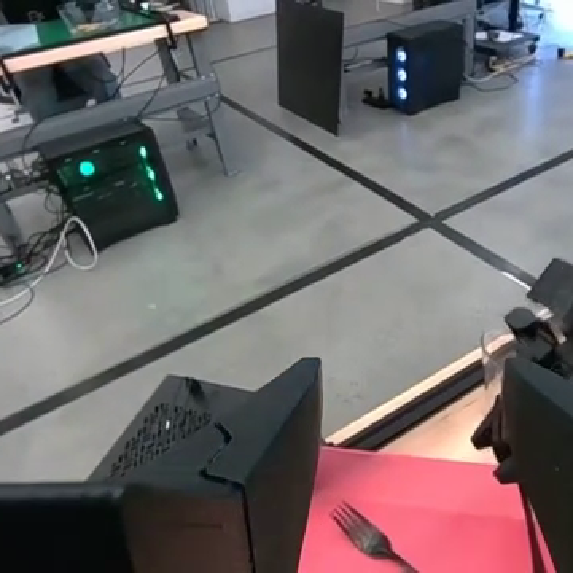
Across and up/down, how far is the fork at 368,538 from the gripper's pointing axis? It's 0.8 centimeters left and 30.6 centimeters down in the gripper's frame.
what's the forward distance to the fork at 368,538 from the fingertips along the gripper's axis Still 25.7 centimeters.
